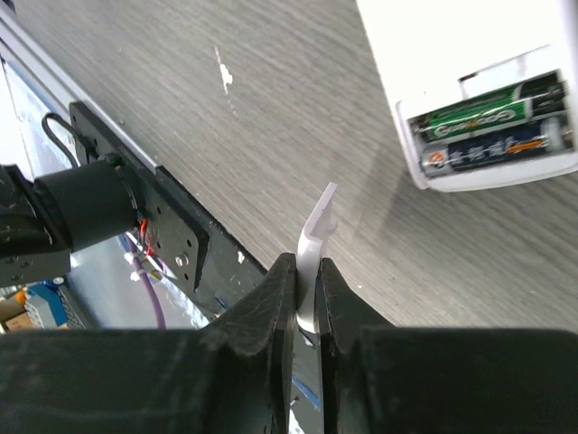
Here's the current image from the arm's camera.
Q: Is the spot at pixel (279, 221) further away from the camera than the spot at pixel (56, 213)?
[a] No [b] Yes
A: a
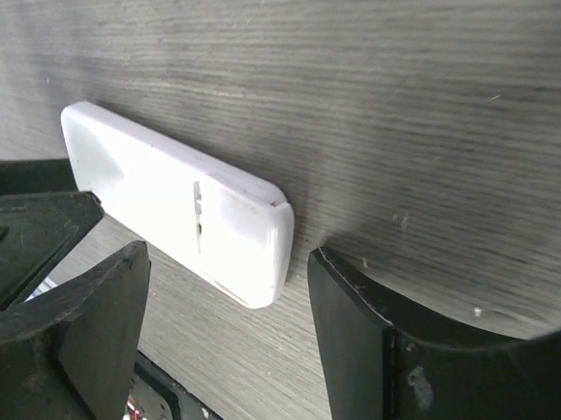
Q: Is the spot at pixel (267, 126) further away from the camera than the spot at pixel (164, 275)?
[a] Yes [b] No
A: b
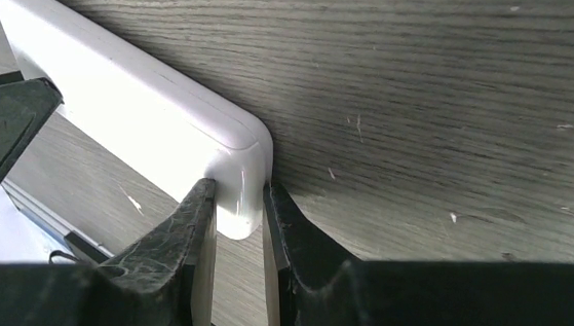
Q: Is the spot at pixel (313, 31) further away from the camera than the spot at pixel (519, 4)?
[a] No [b] Yes
A: b
